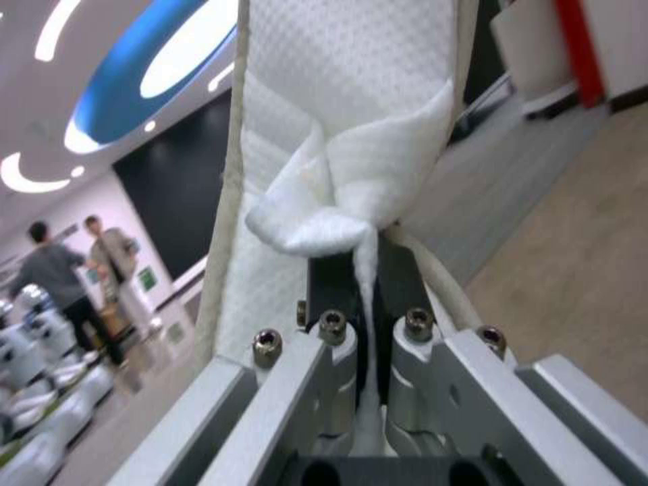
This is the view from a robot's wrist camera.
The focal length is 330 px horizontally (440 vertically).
Operator: Say how far the spot at pixel (625, 34) is from the spot at pixel (530, 45). Use millimeters. A rough figure will do.
Robot: Around 440mm.
Operator: If I drew a straight line from the spot at pixel (599, 166) to the spot at pixel (606, 49), how long would it be (millimeters)? A rough figure will do.
Robot: Around 412mm.
Operator: Which object lies further away from the lens, the spot at pixel (460, 185) or the spot at pixel (507, 303)?
Robot: The spot at pixel (460, 185).
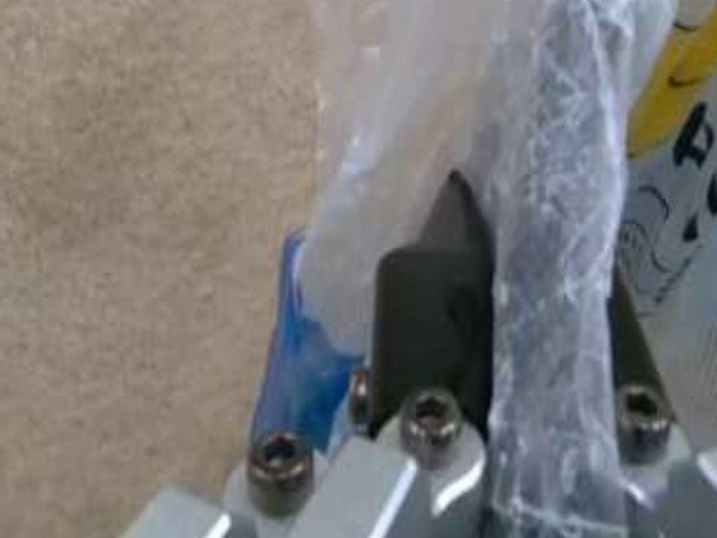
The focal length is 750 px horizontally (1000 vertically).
Operator: Say how far the spot at pixel (204, 20) is from the spot at pixel (39, 71). Use millimeters. A rough figure will do.
Robot: Around 91mm.
Operator: If I drew a straight line from the spot at pixel (130, 76) to the spot at pixel (682, 90), how long would it be (millimeters)? A rough figure will do.
Robot: Around 338mm.
Operator: Which object lies further away from the lens, the spot at pixel (634, 512) or the spot at pixel (130, 76)?
Robot: The spot at pixel (130, 76).
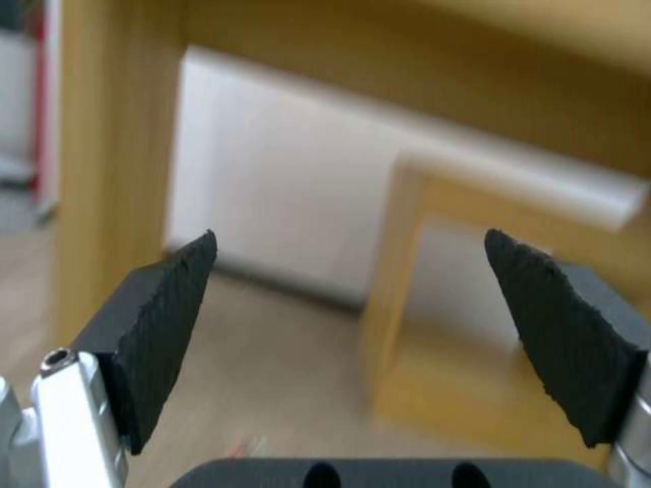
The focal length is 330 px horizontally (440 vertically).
Operator: Say how far the spot at pixel (383, 200) is from the spot at pixel (264, 130). Use millimeters. A rough figure will do.
Robot: Around 459mm.
Operator: If I drew a straight line from the spot at pixel (273, 324) to the spot at pixel (222, 312), how long would it be (millimeters)? A rough figure will do.
Robot: Around 154mm.
Operator: Which object lies further away from the lens, the spot at pixel (491, 314) or the spot at pixel (222, 312)?
Robot: The spot at pixel (491, 314).
